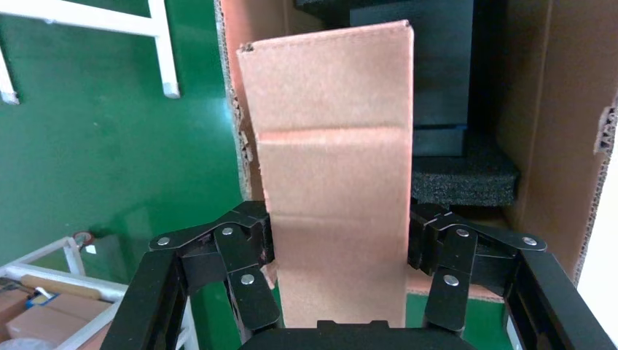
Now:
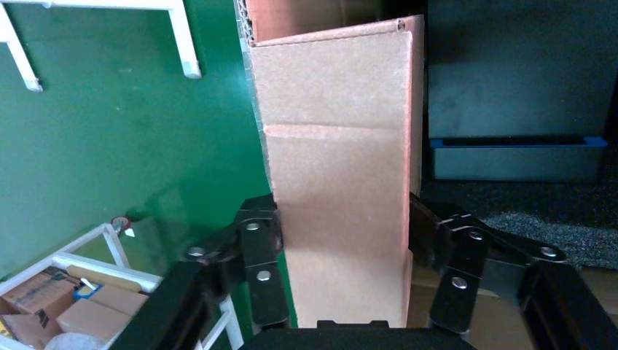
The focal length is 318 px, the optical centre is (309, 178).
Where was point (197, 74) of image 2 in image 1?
[176, 94]
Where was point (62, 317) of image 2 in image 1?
[12, 323]
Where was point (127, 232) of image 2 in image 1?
[88, 248]
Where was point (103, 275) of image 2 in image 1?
[62, 284]
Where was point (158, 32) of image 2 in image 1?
[142, 56]
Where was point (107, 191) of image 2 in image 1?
[72, 206]
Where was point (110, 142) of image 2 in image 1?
[82, 156]
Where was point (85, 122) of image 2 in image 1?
[58, 136]
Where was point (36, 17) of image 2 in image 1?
[23, 36]
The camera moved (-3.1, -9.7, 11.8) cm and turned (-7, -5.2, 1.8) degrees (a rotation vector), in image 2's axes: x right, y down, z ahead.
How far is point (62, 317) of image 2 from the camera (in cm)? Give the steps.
Match in image 1: (12, 323)
Lens distortion: small
With the camera's turn undone = (12, 323) rotated by (7, 5.2, -1.8) degrees = (77, 277)
Shift in y = 277 - 317 = -40 px
Pixels from centre = 277 - 178 = 99 px
Depth = (focal length * move down - pixels from centre * move ahead) / shift = (318 * (-9.7) - 99 * 11.8) / (-40) = (-3084.6 - 1168.2) / (-40) = -4252.8 / (-40) = 106.3 cm
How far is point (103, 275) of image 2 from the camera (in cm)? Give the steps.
Match in image 1: (62, 284)
Lens distortion: small
With the camera's turn undone = (62, 284) rotated by (7, 5.2, -1.8) degrees = (115, 244)
Shift in y = 244 - 275 = -31 px
Pixels from centre = 244 - 178 = 66 px
Depth = (focal length * move down - pixels from centre * move ahead) / shift = (318 * (-9.7) - 66 * 11.8) / (-31) = (-3084.6 - 778.8) / (-31) = -3863.4 / (-31) = 124.6 cm
